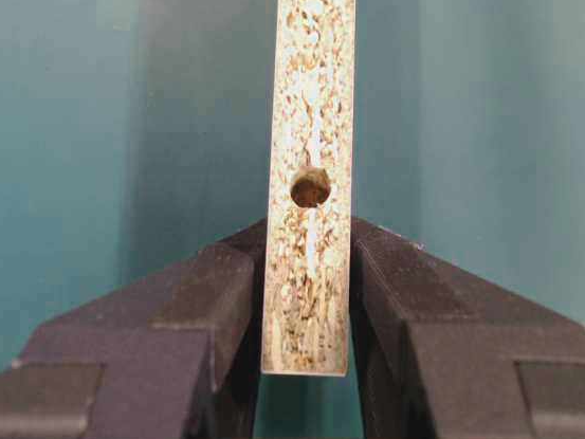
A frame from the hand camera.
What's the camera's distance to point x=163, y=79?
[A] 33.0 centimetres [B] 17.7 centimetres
[B] 17.7 centimetres
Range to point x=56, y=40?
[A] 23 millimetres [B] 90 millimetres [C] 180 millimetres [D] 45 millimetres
[C] 180 millimetres
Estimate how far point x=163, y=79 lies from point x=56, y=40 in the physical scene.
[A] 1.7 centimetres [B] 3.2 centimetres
[B] 3.2 centimetres
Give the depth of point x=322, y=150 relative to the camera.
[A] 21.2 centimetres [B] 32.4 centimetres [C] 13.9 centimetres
[C] 13.9 centimetres
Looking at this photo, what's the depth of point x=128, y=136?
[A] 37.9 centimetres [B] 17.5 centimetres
[B] 17.5 centimetres
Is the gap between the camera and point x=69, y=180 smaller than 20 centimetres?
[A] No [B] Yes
[B] Yes
